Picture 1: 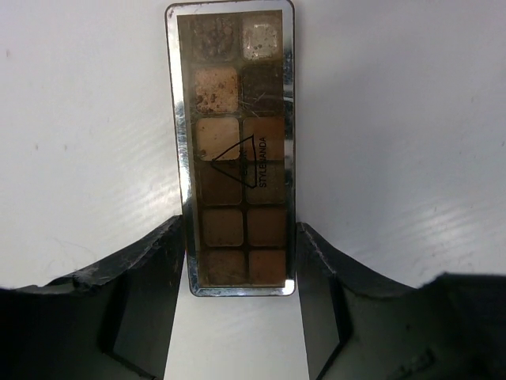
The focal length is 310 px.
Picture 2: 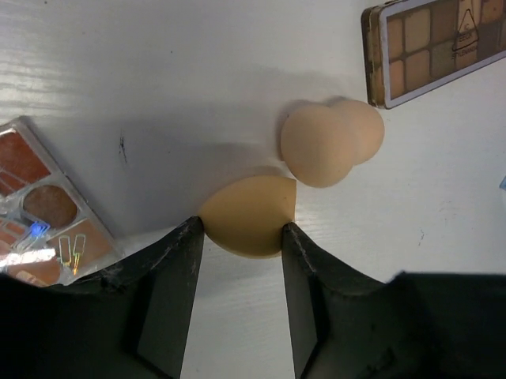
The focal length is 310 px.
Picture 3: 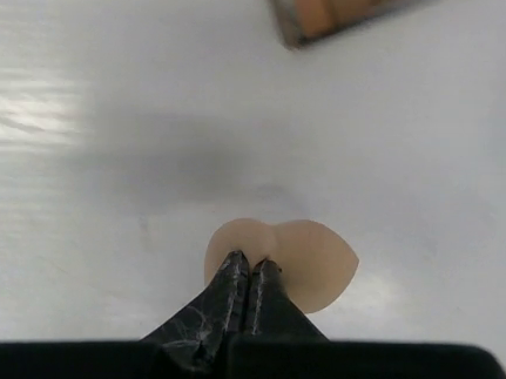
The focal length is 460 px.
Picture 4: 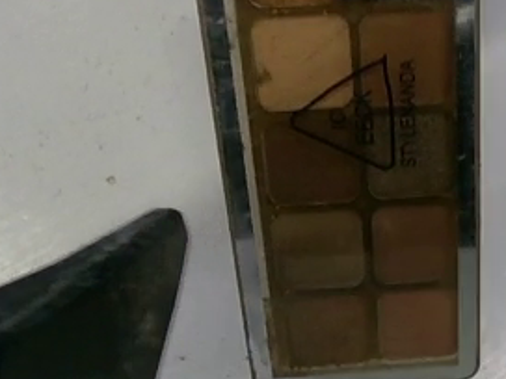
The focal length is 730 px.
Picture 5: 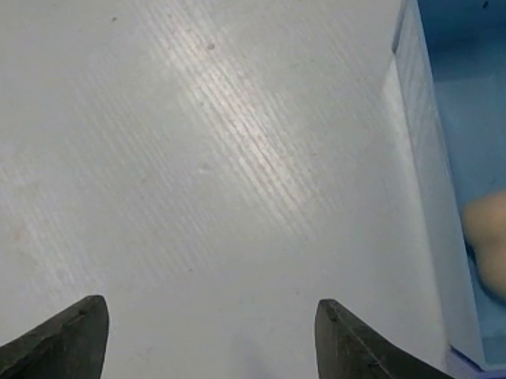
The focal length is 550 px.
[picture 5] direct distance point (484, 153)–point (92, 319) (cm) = 23.0
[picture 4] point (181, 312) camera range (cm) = 26.1
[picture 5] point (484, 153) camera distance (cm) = 29.1
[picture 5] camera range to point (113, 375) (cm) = 30.6
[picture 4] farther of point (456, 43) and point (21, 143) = point (21, 143)
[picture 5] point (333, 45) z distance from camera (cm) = 31.4
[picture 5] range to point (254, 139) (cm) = 31.3
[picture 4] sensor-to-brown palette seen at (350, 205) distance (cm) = 14.4
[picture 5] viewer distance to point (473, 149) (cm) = 29.2
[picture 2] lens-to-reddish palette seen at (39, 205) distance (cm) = 12.1
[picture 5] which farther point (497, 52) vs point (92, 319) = point (497, 52)
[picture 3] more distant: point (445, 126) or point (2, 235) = point (445, 126)
